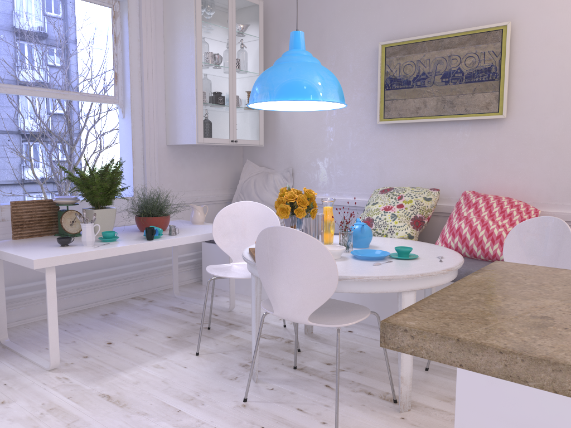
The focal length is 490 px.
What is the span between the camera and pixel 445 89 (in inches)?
141

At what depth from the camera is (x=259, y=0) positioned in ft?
14.6

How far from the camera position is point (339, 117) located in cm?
423

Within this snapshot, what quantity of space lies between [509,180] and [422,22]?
1.34 m

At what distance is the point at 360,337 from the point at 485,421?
243 cm

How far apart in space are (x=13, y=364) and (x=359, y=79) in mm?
3164

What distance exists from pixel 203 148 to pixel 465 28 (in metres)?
2.40

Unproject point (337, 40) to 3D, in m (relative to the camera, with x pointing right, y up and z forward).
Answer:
(0.44, 1.46, 4.18)

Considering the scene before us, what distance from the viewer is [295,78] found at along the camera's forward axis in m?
2.54

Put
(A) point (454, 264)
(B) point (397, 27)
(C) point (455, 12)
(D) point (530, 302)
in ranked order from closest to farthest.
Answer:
(D) point (530, 302), (A) point (454, 264), (C) point (455, 12), (B) point (397, 27)

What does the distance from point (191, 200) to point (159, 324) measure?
56.0 inches

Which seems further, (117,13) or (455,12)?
(117,13)

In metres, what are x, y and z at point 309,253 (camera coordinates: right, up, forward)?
(0.10, -0.16, 1.96)

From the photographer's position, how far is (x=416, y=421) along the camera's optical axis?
83.2 inches

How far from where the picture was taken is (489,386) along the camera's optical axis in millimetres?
726

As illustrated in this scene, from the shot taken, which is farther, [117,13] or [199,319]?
[117,13]

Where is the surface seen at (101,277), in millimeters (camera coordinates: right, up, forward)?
(-1434, -493, 3849)

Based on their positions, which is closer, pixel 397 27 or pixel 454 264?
pixel 454 264

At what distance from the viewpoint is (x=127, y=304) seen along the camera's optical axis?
12.5 ft

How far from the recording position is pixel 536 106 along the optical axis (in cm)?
327

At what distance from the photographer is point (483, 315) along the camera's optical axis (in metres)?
0.86

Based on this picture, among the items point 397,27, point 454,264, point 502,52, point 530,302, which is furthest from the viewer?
point 397,27

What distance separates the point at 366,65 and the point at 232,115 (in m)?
1.20
